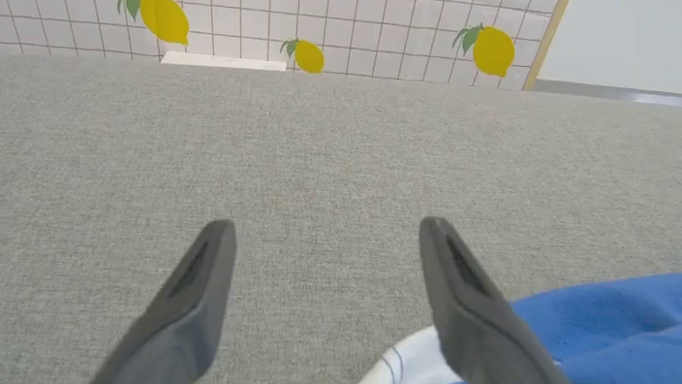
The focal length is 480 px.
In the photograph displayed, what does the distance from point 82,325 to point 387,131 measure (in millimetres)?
202

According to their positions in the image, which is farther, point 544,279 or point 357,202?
point 357,202

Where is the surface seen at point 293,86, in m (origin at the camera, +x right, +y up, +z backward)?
(-0.036, 0.077, -0.344)

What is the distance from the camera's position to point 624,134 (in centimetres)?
34.4

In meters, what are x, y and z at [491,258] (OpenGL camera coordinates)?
(0.067, -0.030, -0.219)

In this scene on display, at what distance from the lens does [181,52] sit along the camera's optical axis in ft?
2.694

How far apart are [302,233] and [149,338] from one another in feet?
0.466

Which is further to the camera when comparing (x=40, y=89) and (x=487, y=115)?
(x=487, y=115)

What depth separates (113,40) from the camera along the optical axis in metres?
0.804

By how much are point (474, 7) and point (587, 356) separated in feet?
2.521

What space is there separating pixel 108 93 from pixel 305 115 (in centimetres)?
12.8

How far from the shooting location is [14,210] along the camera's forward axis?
0.668 ft

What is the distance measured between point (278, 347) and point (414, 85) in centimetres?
26.1

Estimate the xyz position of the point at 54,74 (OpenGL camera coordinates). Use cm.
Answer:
(-20.0, 8.3, -31.6)

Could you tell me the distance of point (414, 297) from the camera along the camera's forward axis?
19.6 centimetres

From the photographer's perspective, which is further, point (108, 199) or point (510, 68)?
point (510, 68)

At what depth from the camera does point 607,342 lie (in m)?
0.183

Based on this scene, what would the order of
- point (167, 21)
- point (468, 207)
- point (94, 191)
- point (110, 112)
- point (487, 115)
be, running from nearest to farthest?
point (94, 191) → point (468, 207) → point (110, 112) → point (487, 115) → point (167, 21)

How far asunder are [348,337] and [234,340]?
42mm

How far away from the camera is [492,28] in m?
0.840

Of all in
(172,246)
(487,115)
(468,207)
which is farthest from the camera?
(487,115)

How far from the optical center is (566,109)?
37.3 cm

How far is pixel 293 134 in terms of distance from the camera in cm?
28.1
